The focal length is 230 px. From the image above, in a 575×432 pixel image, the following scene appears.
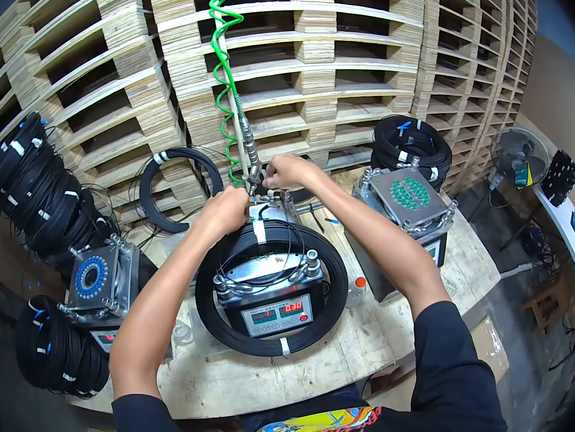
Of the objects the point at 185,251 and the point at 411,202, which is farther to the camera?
the point at 411,202

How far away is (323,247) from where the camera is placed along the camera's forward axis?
439mm

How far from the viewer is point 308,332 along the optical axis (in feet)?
1.549

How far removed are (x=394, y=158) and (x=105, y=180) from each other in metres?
1.121

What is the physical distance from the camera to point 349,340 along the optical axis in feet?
1.862

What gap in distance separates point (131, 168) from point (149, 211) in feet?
0.708

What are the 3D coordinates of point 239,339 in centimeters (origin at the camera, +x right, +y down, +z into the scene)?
(-9.8, 26.8, 44.6)

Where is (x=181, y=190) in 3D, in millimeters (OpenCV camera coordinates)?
(-451, -109, 917)

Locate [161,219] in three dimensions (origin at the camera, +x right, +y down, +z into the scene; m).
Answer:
(-0.470, 0.017, 0.779)

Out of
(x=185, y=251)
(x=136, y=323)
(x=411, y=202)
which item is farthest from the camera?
(x=411, y=202)

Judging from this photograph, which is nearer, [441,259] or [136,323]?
[136,323]

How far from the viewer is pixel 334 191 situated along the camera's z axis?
0.369 meters

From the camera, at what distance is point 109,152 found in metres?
0.656

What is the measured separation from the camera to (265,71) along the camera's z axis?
65.7cm

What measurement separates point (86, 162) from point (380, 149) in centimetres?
113.6

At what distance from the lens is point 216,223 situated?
0.339 metres

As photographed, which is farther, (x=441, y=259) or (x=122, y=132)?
(x=122, y=132)

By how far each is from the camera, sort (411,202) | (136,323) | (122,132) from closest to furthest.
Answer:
(136,323), (411,202), (122,132)

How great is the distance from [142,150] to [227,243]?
0.698m

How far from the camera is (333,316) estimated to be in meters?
0.464

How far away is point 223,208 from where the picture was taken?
14.45 inches

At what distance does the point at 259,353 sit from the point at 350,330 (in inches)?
10.97

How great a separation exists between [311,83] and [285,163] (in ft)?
1.652
